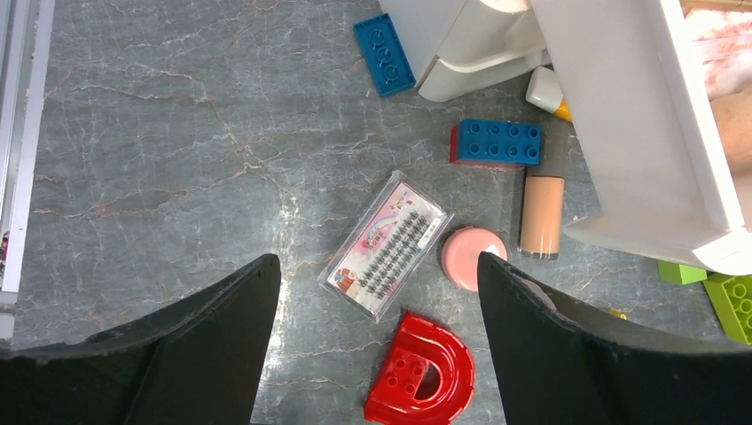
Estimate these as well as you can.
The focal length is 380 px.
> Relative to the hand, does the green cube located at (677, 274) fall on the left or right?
Right, as far as I can tell.
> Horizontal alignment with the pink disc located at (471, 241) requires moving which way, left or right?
Right, judging by the image.
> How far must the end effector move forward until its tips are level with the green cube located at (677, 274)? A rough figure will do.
Still 9 cm.
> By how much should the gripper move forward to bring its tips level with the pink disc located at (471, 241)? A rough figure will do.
The pink disc located at (471, 241) is 11 cm ahead.
